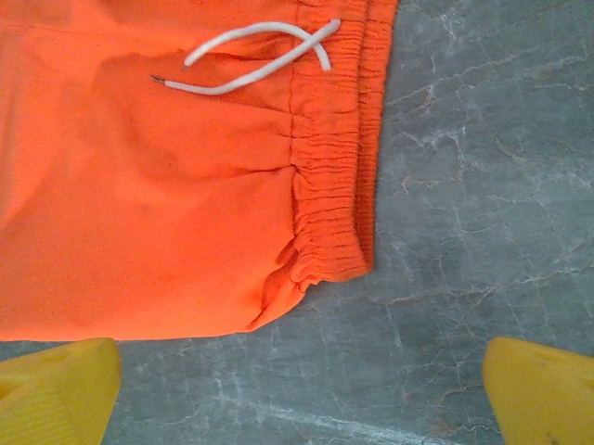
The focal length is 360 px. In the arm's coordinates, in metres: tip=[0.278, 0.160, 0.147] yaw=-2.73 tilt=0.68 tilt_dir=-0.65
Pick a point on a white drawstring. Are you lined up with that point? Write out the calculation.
White drawstring: pixel (312, 41)
Where the gripper would land if it went straight down: (381, 304)
Gap right in the picture: about -0.032 m
Gap up in the picture: about 0.158 m
Picture right, in the arm's axes = (cos(yaw), sin(yaw)) = (cos(-2.73), sin(-2.73)) = (-0.916, -0.400)
Picture up, in the arm's axes = (-sin(yaw), cos(yaw)) = (0.400, -0.916)
Move = gap right * picture right + gap up * picture up = -0.032 * (-0.916, -0.400) + 0.158 * (0.400, -0.916) = (0.093, -0.132) m
New position = tip + move = (0.278, 0.160) + (0.093, -0.132) = (0.371, 0.028) m
Distance to move = sqrt(0.093^2 + (-0.132)^2) = 0.161 m
Lined up (within 0.02 m)? 0.161 >= 0.02, so no
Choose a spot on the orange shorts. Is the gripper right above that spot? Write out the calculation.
Orange shorts: pixel (168, 213)
Where the gripper would land if it went straight down: (381, 304)
Gap right in the picture: about -0.131 m
Gap up in the picture: about 0.056 m
Picture right, in the arm's axes = (cos(yaw), sin(yaw)) = (cos(-2.73), sin(-2.73)) = (-0.916, -0.400)
Picture up, in the arm's axes = (-sin(yaw), cos(yaw)) = (0.400, -0.916)
Move = gap right * picture right + gap up * picture up = -0.131 * (-0.916, -0.400) + 0.056 * (0.400, -0.916) = (0.142, 0.001) m
New position = tip + move = (0.278, 0.160) + (0.142, 0.001) = (0.420, 0.161) m
Distance to move = sqrt(0.142^2 + 0.001^2) = 0.142 m
Lined up (within 0.02 m)? 0.142 >= 0.02, so no
